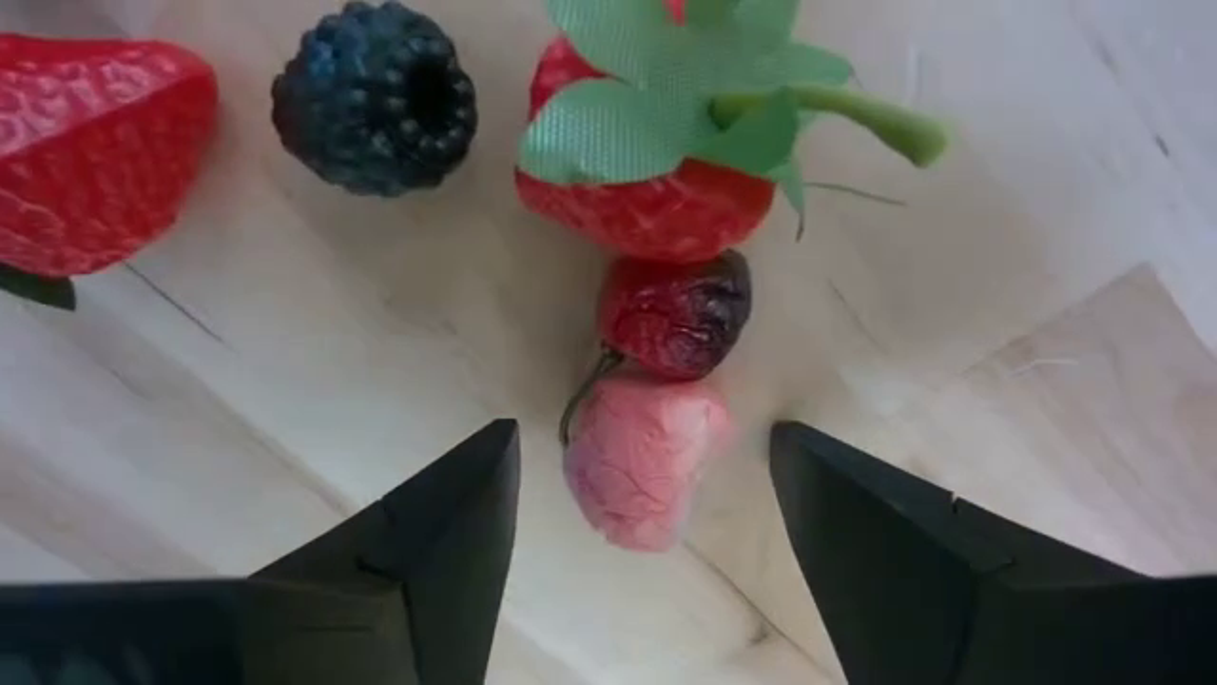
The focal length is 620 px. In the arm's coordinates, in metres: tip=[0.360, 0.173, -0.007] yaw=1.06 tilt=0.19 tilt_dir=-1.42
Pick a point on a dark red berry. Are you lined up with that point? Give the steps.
Dark red berry: pixel (677, 313)
Where the gripper would land: (666, 449)
Gap right in the image ≈ 0.001 m
Gap up in the image ≈ 0.028 m
Image right, in the arm's axes = (cos(yaw), sin(yaw)) = (cos(1.06), sin(1.06)) = (0.489, 0.872)
Image up, in the arm's axes = (-sin(yaw), cos(yaw)) = (-0.872, 0.489)
Move = gap right × image right + gap up × image up = 0.001 × (0.489, 0.872) + 0.028 × (-0.872, 0.489) = (-0.024, 0.015) m
Goal = tip + move = (0.360, 0.173) + (-0.024, 0.015) = (0.336, 0.188) m
Distance to move = √((-0.024)² + 0.015²) = 0.028 m
Lined up (within 0.02 m)? 0.028 ≥ 0.02, so no
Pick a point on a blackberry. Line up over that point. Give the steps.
Blackberry: pixel (373, 96)
Where the gripper would land: (666, 449)
Gap right in the image ≈ -0.039 m
Gap up in the image ≈ 0.058 m
Image right, in the arm's axes = (cos(yaw), sin(yaw)) = (cos(1.06), sin(1.06)) = (0.489, 0.872)
Image up, in the arm's axes = (-sin(yaw), cos(yaw)) = (-0.872, 0.489)
Move = gap right × image right + gap up × image up = -0.039 × (0.489, 0.872) + 0.058 × (-0.872, 0.489) = (-0.070, -0.006) m
Goal = tip + move = (0.360, 0.173) + (-0.070, -0.006) = (0.290, 0.167) m
Distance to move = √((-0.070)² + (-0.006)²) = 0.070 m
Lined up to begin with (within 0.02 m)? 0.070 ≥ 0.02, so no
